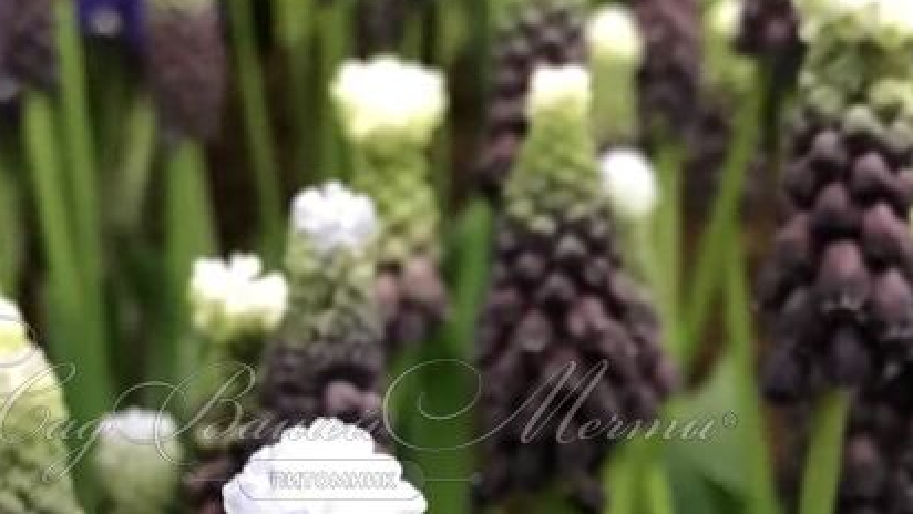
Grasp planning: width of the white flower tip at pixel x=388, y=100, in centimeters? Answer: 1.6 centimeters.
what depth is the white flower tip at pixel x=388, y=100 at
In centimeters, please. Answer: 45.6 centimeters.
